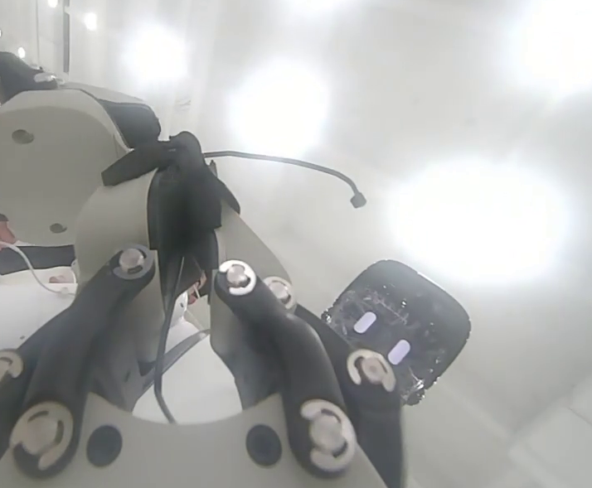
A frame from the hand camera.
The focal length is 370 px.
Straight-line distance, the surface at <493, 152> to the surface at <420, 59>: 3.3 feet.
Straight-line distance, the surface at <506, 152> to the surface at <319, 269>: 7.2 feet.
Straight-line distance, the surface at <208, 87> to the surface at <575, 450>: 16.3 feet.
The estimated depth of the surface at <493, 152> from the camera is 12.0 feet.
